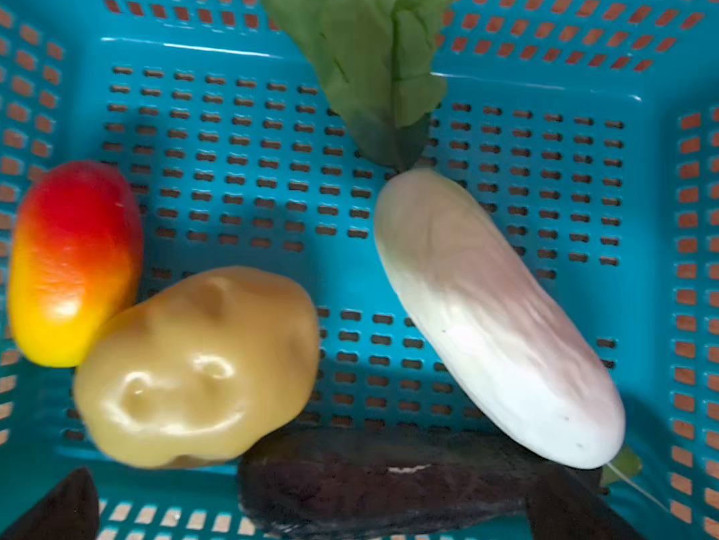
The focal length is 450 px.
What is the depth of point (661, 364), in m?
0.21
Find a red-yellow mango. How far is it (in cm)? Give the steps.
Location: (70, 259)
Edge pixels: (69, 367), (82, 161)
Size in the image = sqrt((82 - 69)**2 + (367 - 161)**2) = 206 px
Physical size ~ 7.8 cm
Depth = focal length * physical size / size in the image = 450 * 7.8 / 206 = 17.0 cm
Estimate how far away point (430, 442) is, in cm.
19.1
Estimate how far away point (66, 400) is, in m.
0.21
